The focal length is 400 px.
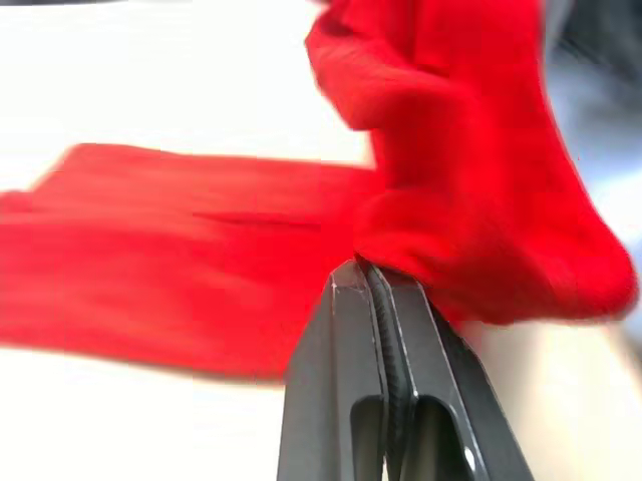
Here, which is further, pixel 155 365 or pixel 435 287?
pixel 155 365

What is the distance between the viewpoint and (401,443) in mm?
60

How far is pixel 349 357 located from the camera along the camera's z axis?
0.061 metres

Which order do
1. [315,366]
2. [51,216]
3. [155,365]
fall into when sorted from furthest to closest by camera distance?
[51,216] → [155,365] → [315,366]

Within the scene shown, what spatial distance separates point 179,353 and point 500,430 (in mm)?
141

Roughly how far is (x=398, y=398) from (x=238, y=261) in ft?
0.510

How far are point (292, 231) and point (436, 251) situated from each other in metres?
0.150

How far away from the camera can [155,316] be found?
17.9 cm

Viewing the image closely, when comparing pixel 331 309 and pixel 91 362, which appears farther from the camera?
pixel 91 362

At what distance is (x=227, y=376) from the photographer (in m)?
0.159

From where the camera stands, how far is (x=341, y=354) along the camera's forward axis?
0.200ft

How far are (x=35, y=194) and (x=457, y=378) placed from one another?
0.274 m

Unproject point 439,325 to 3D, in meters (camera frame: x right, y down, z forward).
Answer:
(0.020, 0.015, 0.068)

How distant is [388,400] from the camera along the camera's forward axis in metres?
0.060

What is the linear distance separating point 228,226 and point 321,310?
161 millimetres

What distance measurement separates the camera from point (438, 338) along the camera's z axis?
66 millimetres

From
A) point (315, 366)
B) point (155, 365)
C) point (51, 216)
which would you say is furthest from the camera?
point (51, 216)

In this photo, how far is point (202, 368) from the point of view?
0.161 metres

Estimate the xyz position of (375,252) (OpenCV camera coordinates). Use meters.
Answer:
(0.011, 0.003, 0.080)

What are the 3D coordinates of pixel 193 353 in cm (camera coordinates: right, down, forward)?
(-5.4, 4.8, 16.5)

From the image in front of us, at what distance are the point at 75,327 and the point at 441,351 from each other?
17.4cm

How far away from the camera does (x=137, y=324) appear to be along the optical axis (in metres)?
0.176
